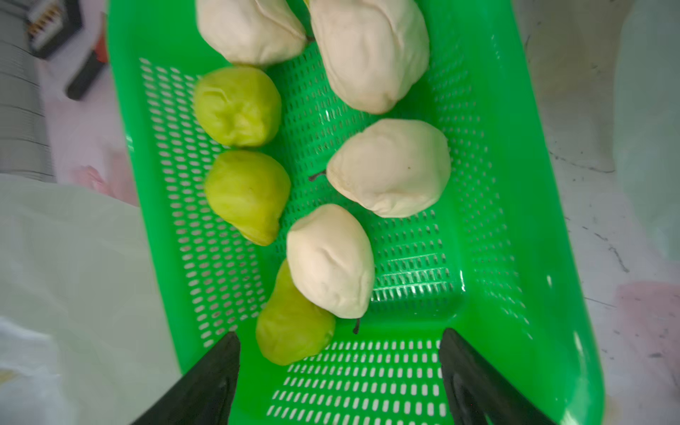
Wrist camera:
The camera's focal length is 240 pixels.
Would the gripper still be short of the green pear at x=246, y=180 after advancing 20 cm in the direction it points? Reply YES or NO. NO
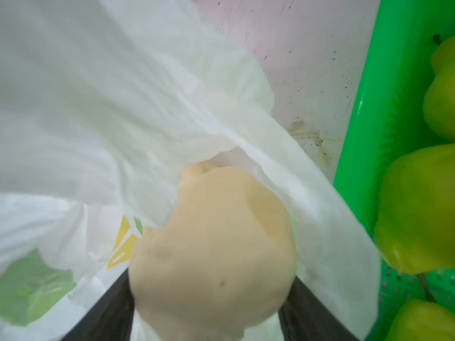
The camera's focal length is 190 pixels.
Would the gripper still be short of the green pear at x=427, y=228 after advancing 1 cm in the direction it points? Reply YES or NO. YES
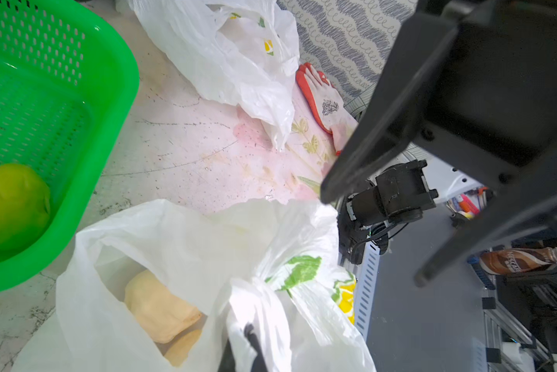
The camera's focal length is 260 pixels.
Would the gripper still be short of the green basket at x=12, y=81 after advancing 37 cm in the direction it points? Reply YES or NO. NO
